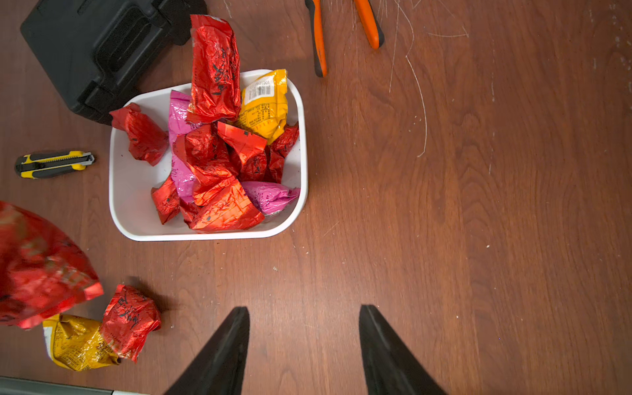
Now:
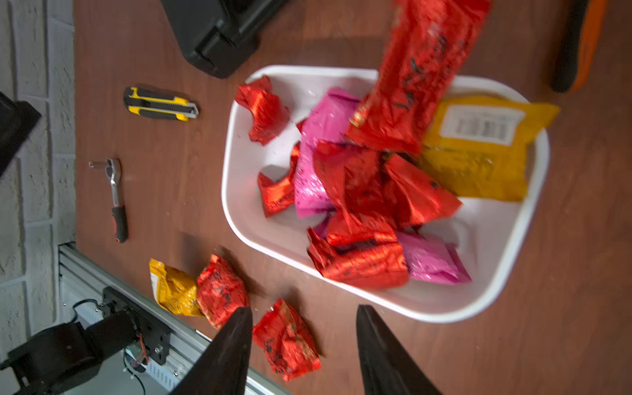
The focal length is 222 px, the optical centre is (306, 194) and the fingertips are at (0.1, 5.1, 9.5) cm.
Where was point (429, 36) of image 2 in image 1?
[217, 50]
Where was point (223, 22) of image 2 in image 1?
[101, 77]
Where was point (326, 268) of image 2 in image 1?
[193, 221]
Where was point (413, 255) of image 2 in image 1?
[257, 192]
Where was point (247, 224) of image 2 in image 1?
[141, 229]
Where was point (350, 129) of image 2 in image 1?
[189, 116]
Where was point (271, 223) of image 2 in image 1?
[167, 227]
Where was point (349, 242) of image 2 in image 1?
[208, 198]
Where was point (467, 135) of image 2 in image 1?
[253, 98]
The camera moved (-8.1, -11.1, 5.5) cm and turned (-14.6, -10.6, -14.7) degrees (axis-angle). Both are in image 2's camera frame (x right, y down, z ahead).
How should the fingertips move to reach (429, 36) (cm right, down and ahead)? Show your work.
In image 1: (217, 50)
Lens distortion: small
Without the rotation = (217, 50) rotated by (14.6, 10.6, 14.7) degrees = (300, -56)
Shift in x = 300 − 429 = -129 px
Pixels from centre = 300 − 306 = -6 px
Depth = (focal length × move right − pixels from centre × move ahead) ÷ shift = (222 × (-8.1) − (-6) × 5.5) ÷ (-129) = (-1798.2 − (-33)) ÷ (-129) = -1765.2 ÷ (-129) = 13.7 cm
Right of the camera ≈ 7.7 cm
Down from the camera ≈ -9.1 cm
Offset = (right, down, depth) − fingertips = (7.7, -9.1, 13.7) − (0.1, 5.1, 9.5) = (7.6, -14.2, 4.2) cm
Between the fingers? no
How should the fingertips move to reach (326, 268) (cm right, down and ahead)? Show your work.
In image 1: (193, 221)
Lens distortion: small
Without the rotation = (193, 221) rotated by (14.6, 10.6, 14.7) degrees = (243, 142)
Shift in y = 142 − 268 = -126 px
Pixels from centre = 142 − 194 = -52 px
Depth = (focal length × move down − pixels from centre × move ahead) ÷ shift = (222 × (-11.1) − (-52) × 5.5) ÷ (-126) = (-2464.2 − (-286)) ÷ (-126) = -2178.2 ÷ (-126) = 17.3 cm
Right of the camera ≈ 1.6 cm
Down from the camera ≈ 5.3 cm
Offset = (right, down, depth) − fingertips = (1.6, 5.3, 17.3) − (0.1, 5.1, 9.5) = (1.5, 0.2, 7.8) cm
Between the fingers? no
